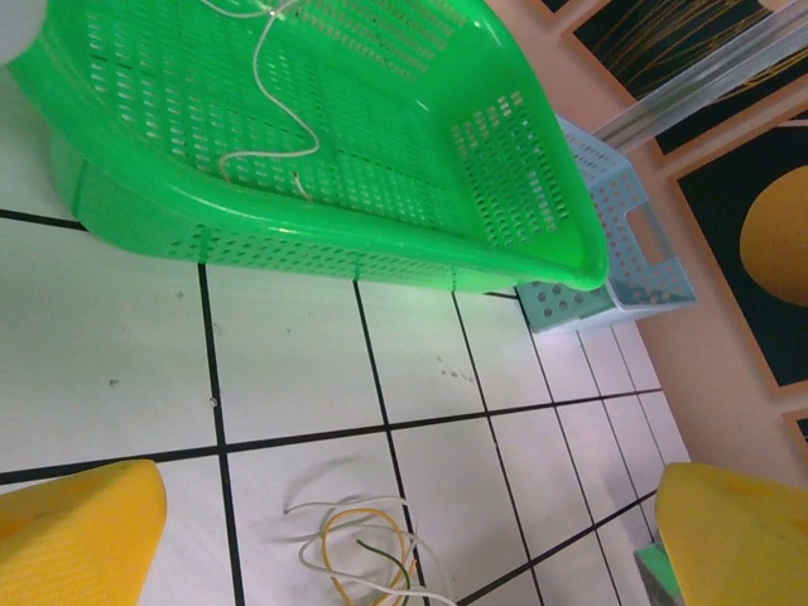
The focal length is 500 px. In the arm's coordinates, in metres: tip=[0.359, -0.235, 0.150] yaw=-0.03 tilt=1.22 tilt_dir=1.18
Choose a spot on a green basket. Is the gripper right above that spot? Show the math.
Green basket: at (442, 182)
Going straight down, the gripper lands at: (133, 563)
Error right in the image ≈ 0.160 m
Error up in the image ≈ 0.313 m
Image right, in the arm's axes = (cos(yaw), sin(yaw)) = (cos(-0.03), sin(-0.03)) = (1.000, -0.030)
Image up, in the arm's axes = (-sin(yaw), cos(yaw)) = (0.030, 1.000)
Move = error right * image right + error up * image up = 0.160 * (1.000, -0.030) + 0.313 * (0.030, 1.000) = (0.169, 0.308) m
New position = tip + move = (0.359, -0.235) + (0.169, 0.308) = (0.528, 0.073) m
Length of the move = sqrt(0.169^2 + 0.308^2) = 0.351 m
Lined up (within 0.02 m)? 0.351 >= 0.02, so no
